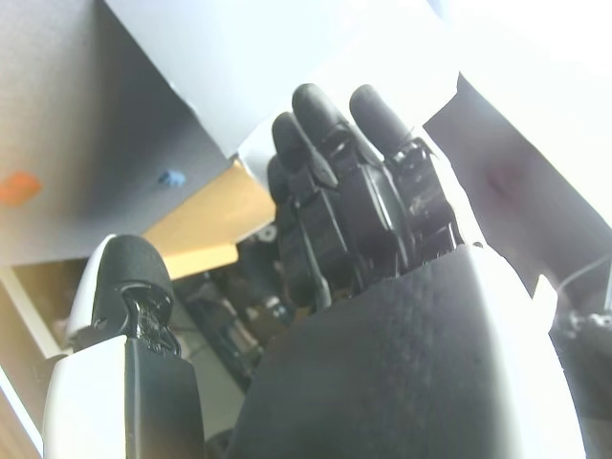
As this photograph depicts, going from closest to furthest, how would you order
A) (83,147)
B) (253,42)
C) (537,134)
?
(253,42) → (83,147) → (537,134)

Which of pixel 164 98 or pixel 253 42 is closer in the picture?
pixel 253 42

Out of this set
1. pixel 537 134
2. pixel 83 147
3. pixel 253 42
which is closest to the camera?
pixel 253 42

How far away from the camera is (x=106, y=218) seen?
0.42 meters

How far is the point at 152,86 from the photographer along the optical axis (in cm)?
30.6

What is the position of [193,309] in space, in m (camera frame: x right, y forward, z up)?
(-1.108, 2.611, -0.540)

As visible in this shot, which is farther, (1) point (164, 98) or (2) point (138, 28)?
(1) point (164, 98)

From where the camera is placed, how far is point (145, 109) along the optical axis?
12.70 inches

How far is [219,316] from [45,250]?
2.35 meters

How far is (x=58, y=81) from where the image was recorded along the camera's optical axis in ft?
0.80

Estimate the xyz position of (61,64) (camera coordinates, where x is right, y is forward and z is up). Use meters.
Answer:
(-0.204, 0.236, 0.139)

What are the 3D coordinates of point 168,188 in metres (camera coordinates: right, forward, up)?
(-0.231, 0.460, 0.081)

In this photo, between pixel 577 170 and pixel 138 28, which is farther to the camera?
pixel 577 170

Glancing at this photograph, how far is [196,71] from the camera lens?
0.610 ft

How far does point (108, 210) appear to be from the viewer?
0.41m

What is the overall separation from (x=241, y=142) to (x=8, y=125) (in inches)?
8.70

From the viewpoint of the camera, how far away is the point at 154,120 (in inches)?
13.41

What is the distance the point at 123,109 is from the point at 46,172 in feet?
0.33

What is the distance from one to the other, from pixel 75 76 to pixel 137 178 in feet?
0.53

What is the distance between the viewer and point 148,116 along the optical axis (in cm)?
33.2

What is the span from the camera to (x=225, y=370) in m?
2.57

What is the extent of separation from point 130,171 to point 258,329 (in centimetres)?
230.6

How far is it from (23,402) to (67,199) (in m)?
0.37
